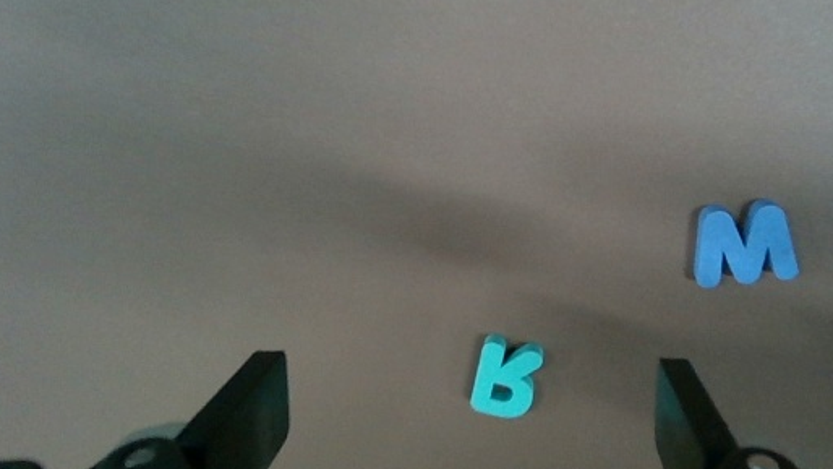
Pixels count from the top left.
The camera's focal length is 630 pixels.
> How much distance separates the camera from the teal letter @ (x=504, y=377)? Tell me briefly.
The camera sees the teal letter @ (x=504, y=377) at a depth of 26 cm.
